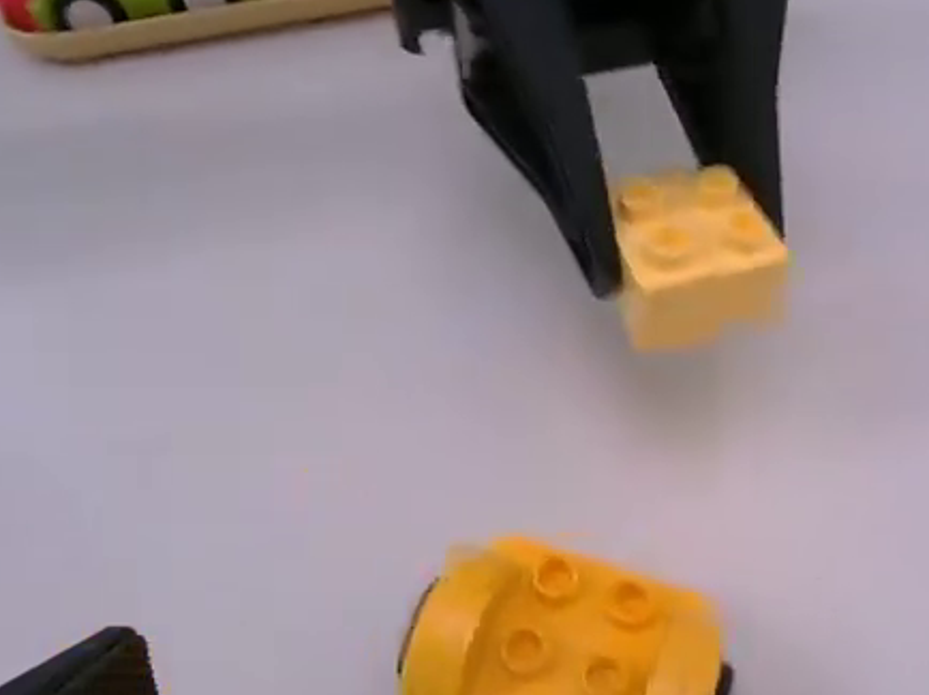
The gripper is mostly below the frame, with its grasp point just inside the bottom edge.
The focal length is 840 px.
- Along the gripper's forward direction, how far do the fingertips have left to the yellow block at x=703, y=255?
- 9.2 cm.
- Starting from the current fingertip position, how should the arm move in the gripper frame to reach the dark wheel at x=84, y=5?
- Left: 20.1 cm, up: 5.5 cm and forward: 31.4 cm.
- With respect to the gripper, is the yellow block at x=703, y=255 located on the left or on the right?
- Right.
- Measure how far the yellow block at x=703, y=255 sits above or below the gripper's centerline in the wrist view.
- Up: 1.8 cm.
